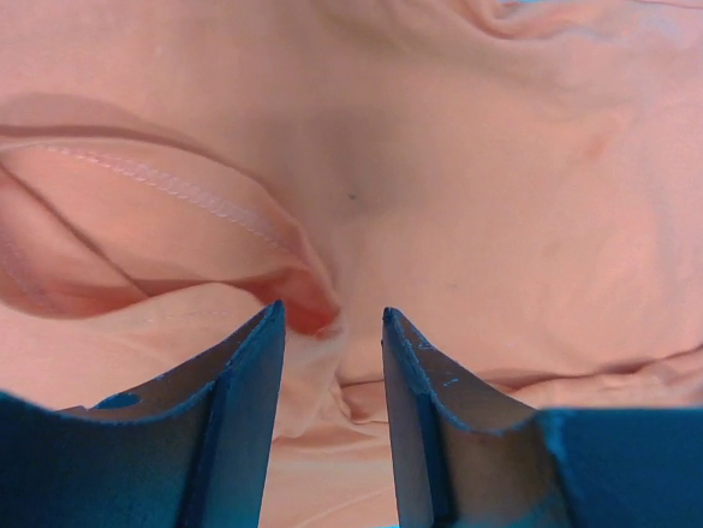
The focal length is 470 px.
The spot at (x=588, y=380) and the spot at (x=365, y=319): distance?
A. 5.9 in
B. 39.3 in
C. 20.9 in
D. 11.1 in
A
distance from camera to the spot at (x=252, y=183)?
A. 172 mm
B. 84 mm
A
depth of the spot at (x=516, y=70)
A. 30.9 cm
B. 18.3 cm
B
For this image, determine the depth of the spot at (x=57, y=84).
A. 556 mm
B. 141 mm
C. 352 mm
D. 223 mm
B
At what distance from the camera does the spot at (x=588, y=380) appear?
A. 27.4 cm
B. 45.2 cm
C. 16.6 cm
A
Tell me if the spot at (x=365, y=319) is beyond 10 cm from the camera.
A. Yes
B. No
A
